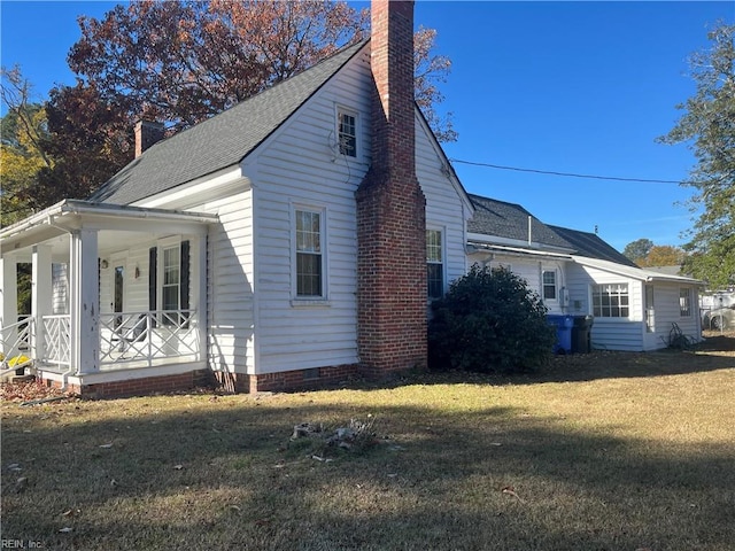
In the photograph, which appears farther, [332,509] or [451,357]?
[451,357]

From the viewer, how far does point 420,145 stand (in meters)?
12.7

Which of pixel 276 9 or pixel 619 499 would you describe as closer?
pixel 619 499

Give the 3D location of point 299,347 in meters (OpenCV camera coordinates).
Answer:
(-1.25, 1.31, 9.92)

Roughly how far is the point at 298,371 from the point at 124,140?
58.9 ft

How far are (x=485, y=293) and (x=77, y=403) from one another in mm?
8135

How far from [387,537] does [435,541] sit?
0.31 m

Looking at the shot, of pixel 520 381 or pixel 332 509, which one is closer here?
pixel 332 509

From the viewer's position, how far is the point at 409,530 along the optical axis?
358 cm

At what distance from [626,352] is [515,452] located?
13.0m

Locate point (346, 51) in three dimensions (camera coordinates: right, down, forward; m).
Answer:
(-0.47, -4.93, 11.91)

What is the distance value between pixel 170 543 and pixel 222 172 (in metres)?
7.07

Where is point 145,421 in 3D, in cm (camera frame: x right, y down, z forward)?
(-285, 188, 695)

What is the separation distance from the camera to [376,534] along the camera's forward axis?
11.6 feet

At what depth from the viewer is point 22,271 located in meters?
21.2

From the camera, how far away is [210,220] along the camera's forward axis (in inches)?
395

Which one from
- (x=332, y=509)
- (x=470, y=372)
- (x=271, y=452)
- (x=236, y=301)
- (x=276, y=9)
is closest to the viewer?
(x=332, y=509)

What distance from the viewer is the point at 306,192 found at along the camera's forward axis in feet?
33.5

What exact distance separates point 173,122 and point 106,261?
11.2 metres

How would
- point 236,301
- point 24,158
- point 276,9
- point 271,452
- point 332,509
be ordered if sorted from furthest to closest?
1. point 24,158
2. point 276,9
3. point 236,301
4. point 271,452
5. point 332,509

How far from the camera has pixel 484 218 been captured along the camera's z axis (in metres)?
20.5

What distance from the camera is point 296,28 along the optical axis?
957 inches

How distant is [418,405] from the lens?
315 inches
